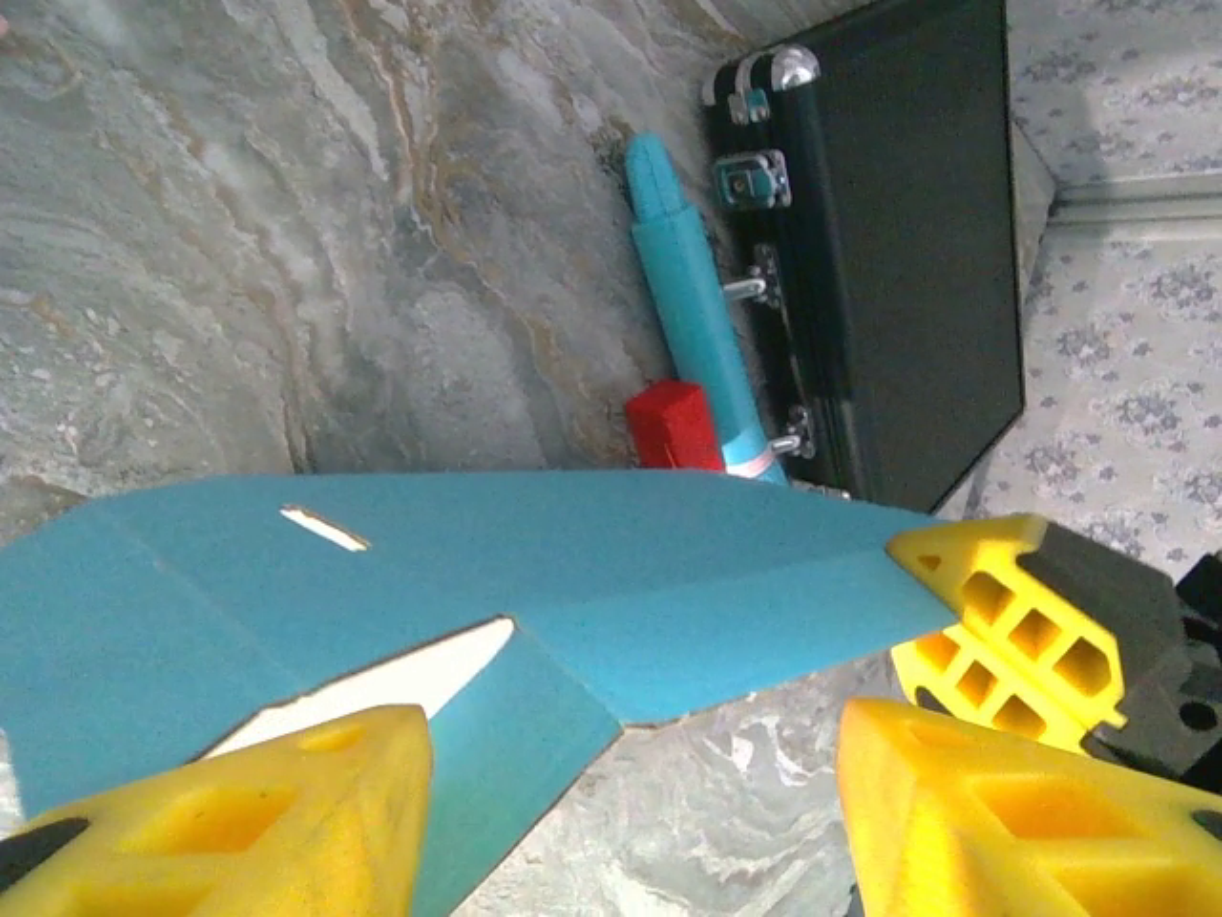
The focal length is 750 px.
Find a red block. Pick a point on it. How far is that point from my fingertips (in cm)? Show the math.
Where the fingertips would meet: at (630, 741), depth: about 9.3 cm
Red block: at (669, 415), depth: about 36.0 cm
Forward = object depth - fingertip depth = 36.0 - 9.3 = 26.7 cm
Right of the fingertips: about 2.2 cm
Down from the fingertips: about -5.6 cm
Straight-line distance = sqrt(forward^2 + right^2 + down^2) = sqrt(26.7^2 + 2.2^2 + (-5.6)^2) = 27.4 cm
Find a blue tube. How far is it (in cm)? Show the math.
Pixel: (669, 230)
Edge pixels: (663, 325), (725, 304)
Apparent size = sqrt((725 - 663)^2 + (325 - 304)^2) = 65 px
True size: about 3.1 cm
Distance from the camera = focal length * true size / apparent size = 750 * 3.1 / 65 = 35.8 cm
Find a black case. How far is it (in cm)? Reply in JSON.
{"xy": [860, 134], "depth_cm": 35.6}
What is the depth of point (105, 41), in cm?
21.9
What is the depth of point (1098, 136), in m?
0.62
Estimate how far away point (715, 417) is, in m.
0.38
